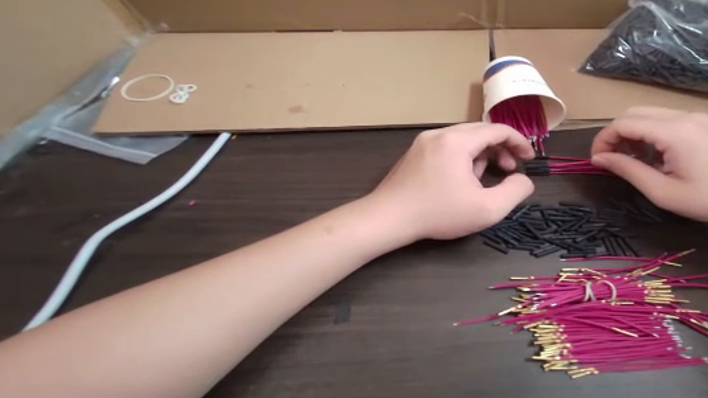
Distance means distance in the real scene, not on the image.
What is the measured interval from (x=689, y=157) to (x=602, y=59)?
0.225m

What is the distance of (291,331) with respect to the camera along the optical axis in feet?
1.050

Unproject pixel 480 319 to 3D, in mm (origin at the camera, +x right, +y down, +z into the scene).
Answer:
(82, 106, 283)

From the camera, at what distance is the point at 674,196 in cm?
23.8

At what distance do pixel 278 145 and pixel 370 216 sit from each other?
0.172 m

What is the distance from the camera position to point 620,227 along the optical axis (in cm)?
29.1

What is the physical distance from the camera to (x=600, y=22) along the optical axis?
1.407 ft

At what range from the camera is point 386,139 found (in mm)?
401

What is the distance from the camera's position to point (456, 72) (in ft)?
1.395

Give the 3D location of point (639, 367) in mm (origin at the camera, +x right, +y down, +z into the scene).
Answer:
(171, 140, 237)

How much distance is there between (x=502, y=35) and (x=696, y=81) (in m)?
0.235

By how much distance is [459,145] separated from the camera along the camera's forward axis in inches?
11.03

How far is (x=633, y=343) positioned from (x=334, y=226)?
0.214 meters

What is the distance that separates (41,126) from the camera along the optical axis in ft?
1.652

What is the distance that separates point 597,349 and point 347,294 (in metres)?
0.172

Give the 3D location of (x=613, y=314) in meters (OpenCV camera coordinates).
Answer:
(0.165, 0.102, 0.251)

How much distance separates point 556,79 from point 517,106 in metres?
0.092

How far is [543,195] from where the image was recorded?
0.328m
